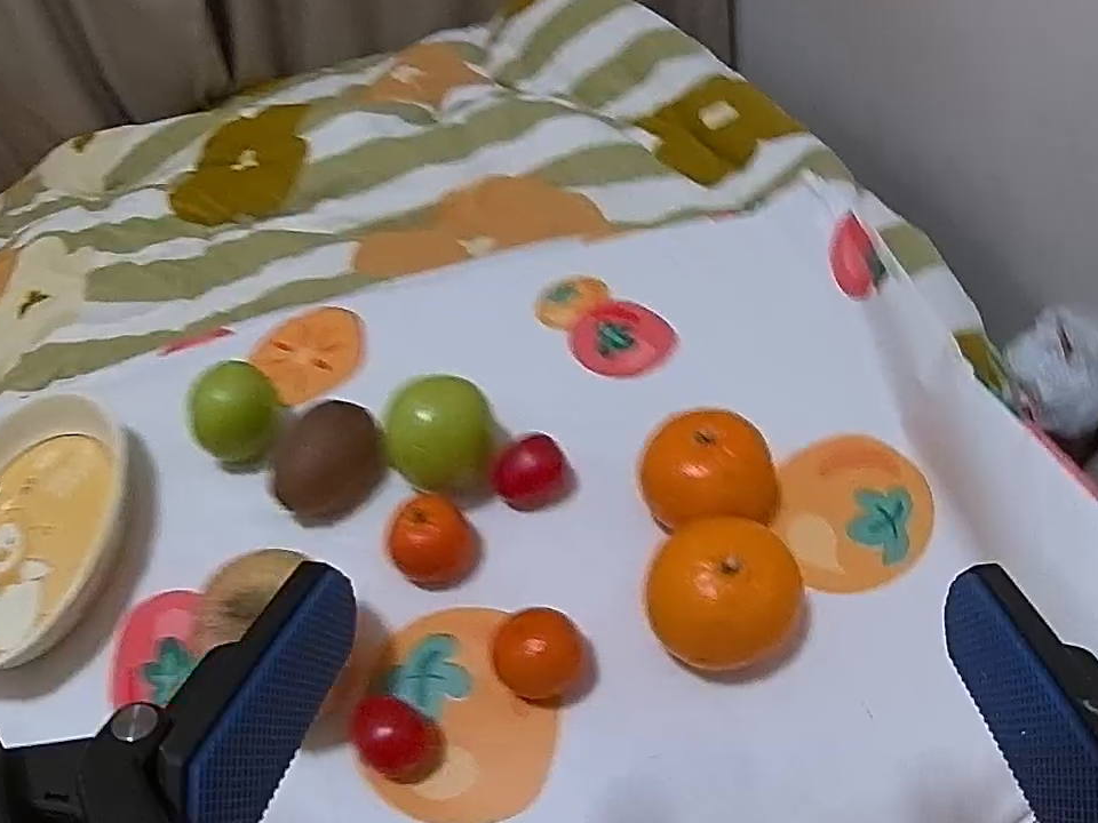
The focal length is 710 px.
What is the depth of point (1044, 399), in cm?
72.8
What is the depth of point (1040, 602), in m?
0.243
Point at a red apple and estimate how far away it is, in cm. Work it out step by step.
Pixel: (532, 468)
Edge pixels: (495, 490), (564, 456)
Span in the image = √((564 − 495)² + (490 − 456)²) = 77 px
Actual span ≈ 3.6 cm
Distance = focal length × actual span ÷ span in the image = 710 × 3.6 ÷ 77 = 33.2 cm
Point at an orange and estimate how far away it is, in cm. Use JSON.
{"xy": [723, 591], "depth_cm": 24.3}
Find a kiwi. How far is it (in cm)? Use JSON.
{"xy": [329, 457], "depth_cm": 31.0}
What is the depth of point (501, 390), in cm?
37.7
